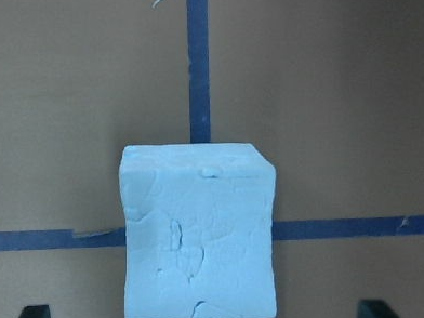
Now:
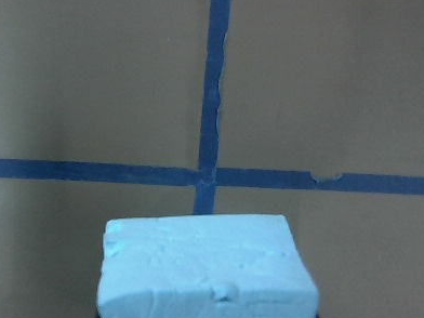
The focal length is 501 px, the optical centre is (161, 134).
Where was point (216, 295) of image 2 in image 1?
moved
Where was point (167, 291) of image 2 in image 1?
moved
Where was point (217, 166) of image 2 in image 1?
out of view
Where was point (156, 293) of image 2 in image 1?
moved
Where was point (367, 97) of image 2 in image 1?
out of view
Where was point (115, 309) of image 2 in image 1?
moved
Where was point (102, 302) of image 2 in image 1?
moved
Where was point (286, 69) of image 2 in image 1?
out of view
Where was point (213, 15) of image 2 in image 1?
out of view
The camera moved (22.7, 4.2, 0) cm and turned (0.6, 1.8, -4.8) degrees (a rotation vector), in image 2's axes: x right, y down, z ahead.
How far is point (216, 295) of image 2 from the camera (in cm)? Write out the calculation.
Match in image 1: it moved, so can't triangulate
Depth: about 13.1 cm
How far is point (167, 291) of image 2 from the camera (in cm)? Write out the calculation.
Match in image 1: it moved, so can't triangulate
Depth: about 13.0 cm
